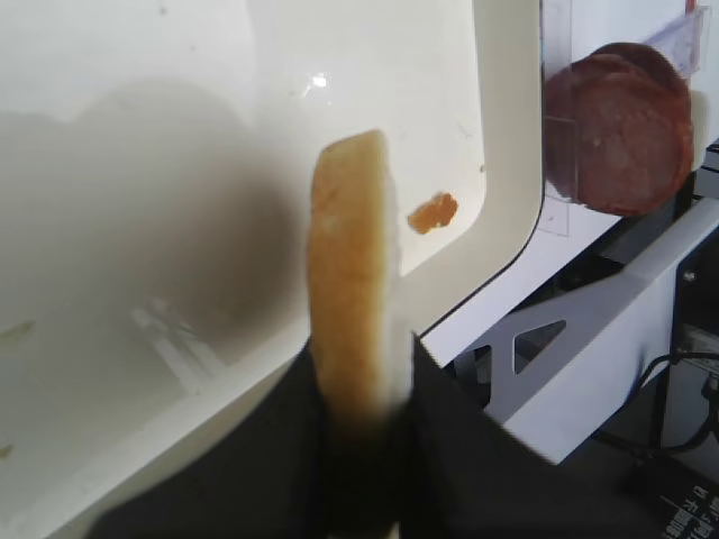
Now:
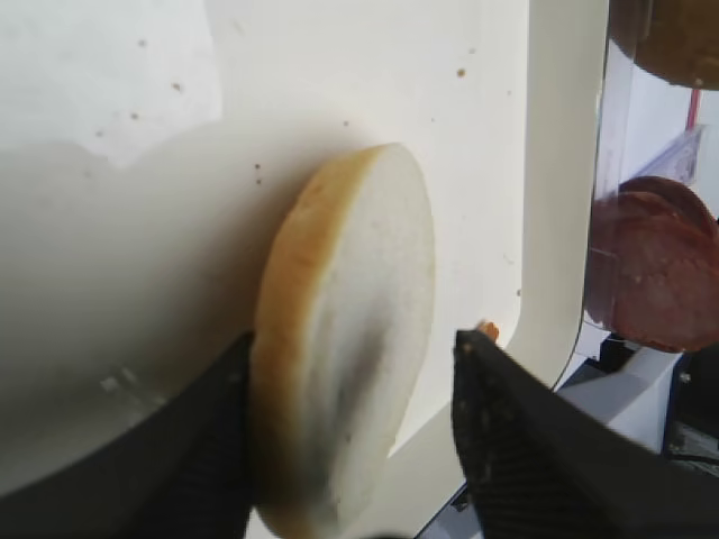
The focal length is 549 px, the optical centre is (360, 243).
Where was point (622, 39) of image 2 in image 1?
out of view
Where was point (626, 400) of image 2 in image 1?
[626, 300]
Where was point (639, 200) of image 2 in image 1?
[598, 62]
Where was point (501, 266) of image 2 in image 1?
[456, 136]
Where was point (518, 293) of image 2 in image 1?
[481, 169]
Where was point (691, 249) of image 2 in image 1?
[643, 103]
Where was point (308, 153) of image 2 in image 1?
out of view
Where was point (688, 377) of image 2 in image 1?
[692, 276]
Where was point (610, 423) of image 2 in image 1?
[611, 324]
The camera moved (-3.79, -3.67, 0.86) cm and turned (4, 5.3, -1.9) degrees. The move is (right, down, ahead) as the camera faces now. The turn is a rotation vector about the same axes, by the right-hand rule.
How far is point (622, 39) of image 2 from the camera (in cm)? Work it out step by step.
In image 1: out of view, so can't triangulate
Estimated depth ≈ 19.0 cm
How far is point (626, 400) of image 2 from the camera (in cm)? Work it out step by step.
In image 1: (626, 300)
Lens distortion: small
Without the rotation = (626, 300) rotated by (-4, -5.3, 1.9) degrees = (566, 344)
Disparity in x = 566 - 626 = -60 px
Pixels from centre = 566 - 360 = 206 px
Depth = (focal length · move right - pixels from centre · move ahead) / disparity = (549 · (-3.79) - 206 · 0.86) / (-60) = (-2080.71 - 177.16) / (-60) = -2257.87 / (-60) = 37.6 cm
